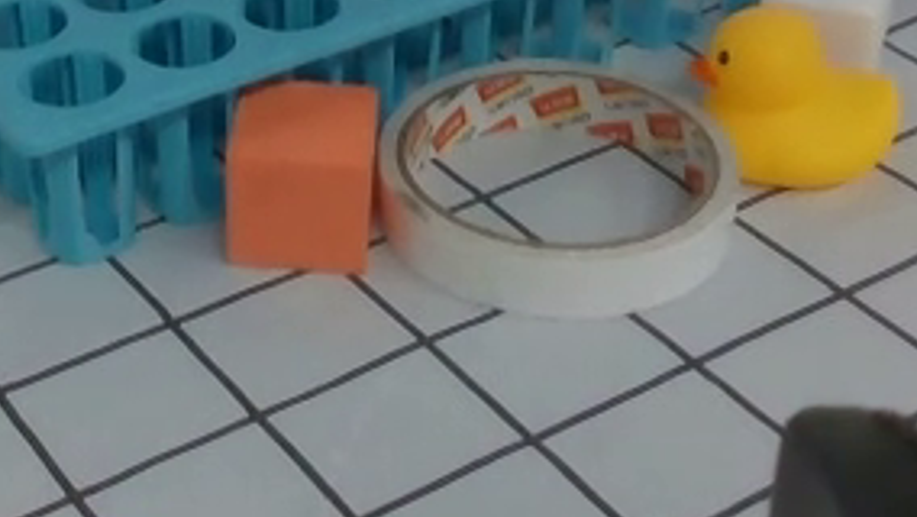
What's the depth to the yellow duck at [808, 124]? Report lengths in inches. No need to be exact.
roughly 21 in
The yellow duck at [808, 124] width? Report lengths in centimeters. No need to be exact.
roughly 5 cm
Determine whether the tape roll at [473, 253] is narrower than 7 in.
yep
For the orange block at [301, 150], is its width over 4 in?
nope
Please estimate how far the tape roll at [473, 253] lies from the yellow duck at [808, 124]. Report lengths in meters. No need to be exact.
roughly 0.10 m
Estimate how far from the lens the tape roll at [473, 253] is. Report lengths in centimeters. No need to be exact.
roughly 49 cm
